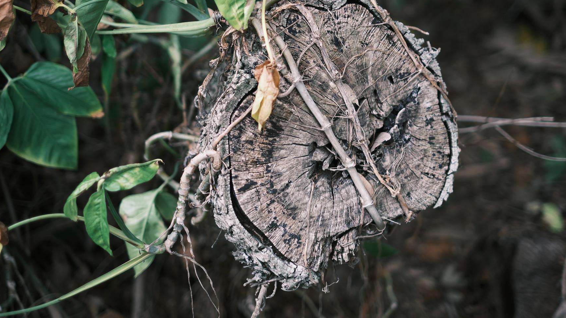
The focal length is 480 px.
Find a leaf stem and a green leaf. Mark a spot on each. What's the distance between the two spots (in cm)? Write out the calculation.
Leaf stem: pixel (82, 219), depth: about 30.4 cm
Green leaf: pixel (40, 129), depth: about 36.3 cm
Gap in the image plane: about 8.1 cm
Depth gap = 36.3 - 30.4 = 5.9 cm
Straight-line distance = sqrt(gap in the image plane^2 + depth gap^2) = sqrt(8.1^2 + 5.9^2) = 10.0 cm
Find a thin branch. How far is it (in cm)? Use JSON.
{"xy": [532, 151], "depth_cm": 43.2}
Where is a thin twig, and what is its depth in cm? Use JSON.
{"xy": [330, 135], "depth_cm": 29.9}
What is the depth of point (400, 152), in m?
0.33
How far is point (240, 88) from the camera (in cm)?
28.4
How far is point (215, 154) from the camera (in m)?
0.28
